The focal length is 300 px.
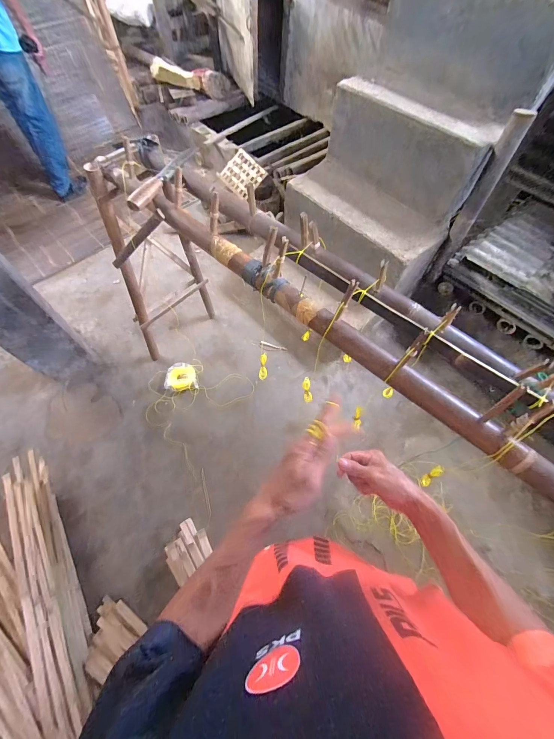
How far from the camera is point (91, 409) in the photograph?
4.533 feet

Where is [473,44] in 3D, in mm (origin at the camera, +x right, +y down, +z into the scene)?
(715, -1184, 1083)

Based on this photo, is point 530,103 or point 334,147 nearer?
point 530,103

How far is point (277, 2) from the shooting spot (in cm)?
171.0

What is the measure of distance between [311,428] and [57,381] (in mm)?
1576

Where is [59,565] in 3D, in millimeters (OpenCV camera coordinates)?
(-739, 665, 1010)

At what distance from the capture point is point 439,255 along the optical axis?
1.394 metres

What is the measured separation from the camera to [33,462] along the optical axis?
1.147 meters

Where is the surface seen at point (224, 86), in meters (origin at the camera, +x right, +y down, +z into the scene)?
(-0.374, -2.018, 2.123)

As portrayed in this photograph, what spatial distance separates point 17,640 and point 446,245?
2.092 m

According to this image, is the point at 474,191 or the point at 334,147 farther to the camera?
the point at 334,147

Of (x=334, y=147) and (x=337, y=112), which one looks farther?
(x=334, y=147)

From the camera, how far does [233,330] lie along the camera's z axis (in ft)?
5.206

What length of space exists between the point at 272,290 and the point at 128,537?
1095 mm

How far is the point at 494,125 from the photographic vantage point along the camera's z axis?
114.5 cm

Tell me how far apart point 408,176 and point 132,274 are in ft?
3.946

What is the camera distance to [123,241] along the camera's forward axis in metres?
0.917

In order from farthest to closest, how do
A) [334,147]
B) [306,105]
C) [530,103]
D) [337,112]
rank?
[306,105], [334,147], [337,112], [530,103]

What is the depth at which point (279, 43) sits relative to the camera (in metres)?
1.870

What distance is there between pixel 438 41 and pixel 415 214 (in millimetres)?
586

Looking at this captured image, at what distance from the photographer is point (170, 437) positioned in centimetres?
130.5

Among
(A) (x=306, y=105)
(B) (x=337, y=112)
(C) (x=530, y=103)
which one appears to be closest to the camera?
(C) (x=530, y=103)

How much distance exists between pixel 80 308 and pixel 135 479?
0.975 m
